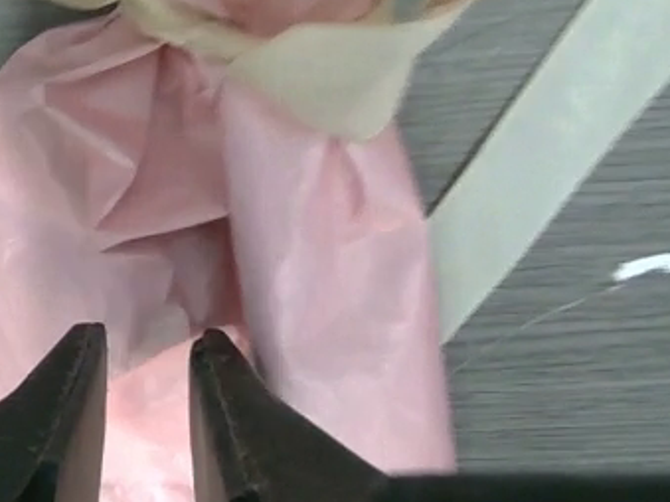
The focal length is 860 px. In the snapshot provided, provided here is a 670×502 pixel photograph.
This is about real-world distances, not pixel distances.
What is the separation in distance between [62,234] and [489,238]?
97 mm

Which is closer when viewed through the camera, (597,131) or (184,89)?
(184,89)

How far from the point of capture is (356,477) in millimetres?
84

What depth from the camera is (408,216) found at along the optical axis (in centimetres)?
17.0

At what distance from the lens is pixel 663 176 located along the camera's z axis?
19.8cm

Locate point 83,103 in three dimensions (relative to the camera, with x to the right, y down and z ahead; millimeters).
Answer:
(-44, -26, 145)

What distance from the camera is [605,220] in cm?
20.2

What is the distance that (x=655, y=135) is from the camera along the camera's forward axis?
192 mm

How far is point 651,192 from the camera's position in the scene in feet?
0.65

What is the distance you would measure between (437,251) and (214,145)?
70mm

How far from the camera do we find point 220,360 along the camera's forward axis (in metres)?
0.12

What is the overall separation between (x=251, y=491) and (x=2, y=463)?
0.084ft

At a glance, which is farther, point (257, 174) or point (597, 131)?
point (597, 131)

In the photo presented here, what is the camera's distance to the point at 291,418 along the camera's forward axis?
0.10 m

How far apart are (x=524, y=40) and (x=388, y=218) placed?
0.149 feet

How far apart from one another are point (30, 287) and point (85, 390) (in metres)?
0.06

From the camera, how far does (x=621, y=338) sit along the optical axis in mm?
219

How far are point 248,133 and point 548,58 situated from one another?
0.226ft

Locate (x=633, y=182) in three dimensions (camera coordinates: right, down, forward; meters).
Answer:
(0.062, -0.015, 0.198)

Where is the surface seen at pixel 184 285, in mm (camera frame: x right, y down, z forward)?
(-28, 6, 159)
